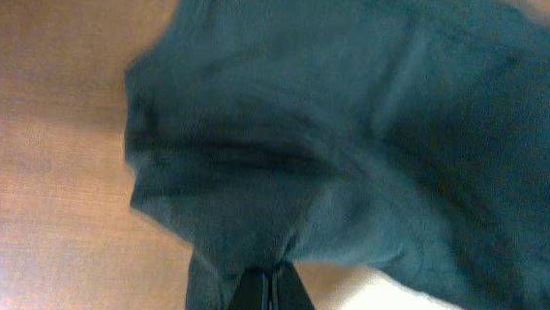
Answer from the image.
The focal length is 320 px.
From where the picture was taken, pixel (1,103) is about 10.6 in away.
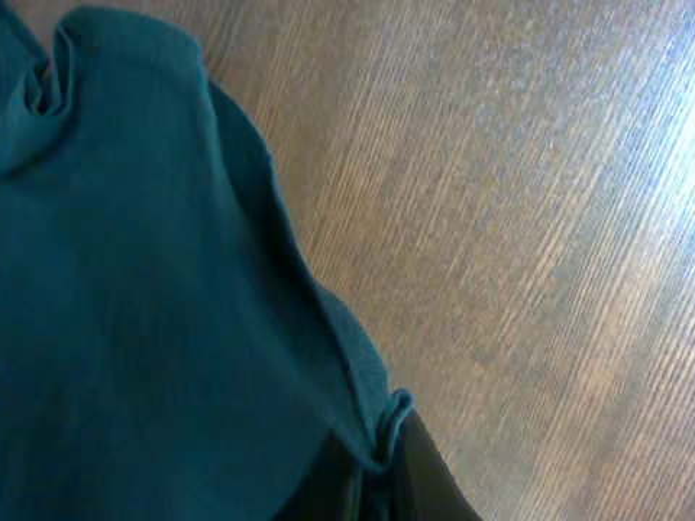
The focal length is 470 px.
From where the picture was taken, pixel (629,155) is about 8.0 in away.
